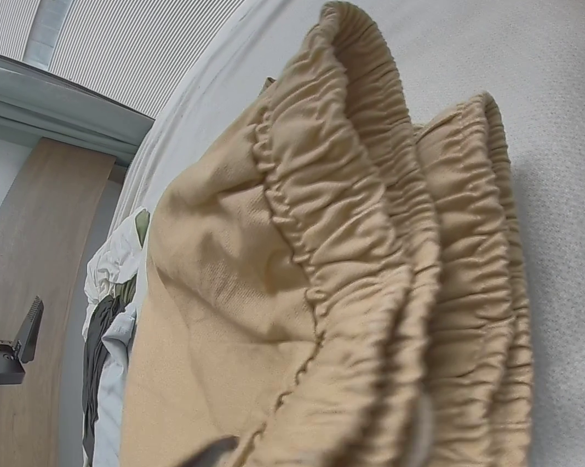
Input: what is distance of point (537, 294) to the camera
(Unit: metres) Just the number.
Output: 0.06
Input: Camera distance of point (506, 87)? (Unit: metres) Just the number.
Output: 0.08
Input: Measure the straight-line distance from point (234, 54) to point (237, 56). (Unit: metres) Just the number.
Output: 0.04
Input: How far into the scene is point (237, 56), counting from the camera? (Unit: metres) Just the number.
Output: 0.40
Input: Judging by depth only, is point (208, 66) nearer to the viewer than point (75, 191)? Answer yes or no.
Output: yes
Input: Find the real distance, not the image one, between point (549, 250) and point (208, 66). (Unit: metres) Just the number.
Output: 0.68
Input: what's the real distance point (506, 87) to point (75, 191)
(Unit: metres) Just the number.
Output: 1.42
Input: Relative to the camera, is point (234, 54) nearer than point (549, 250)? Answer yes or no.
Output: no
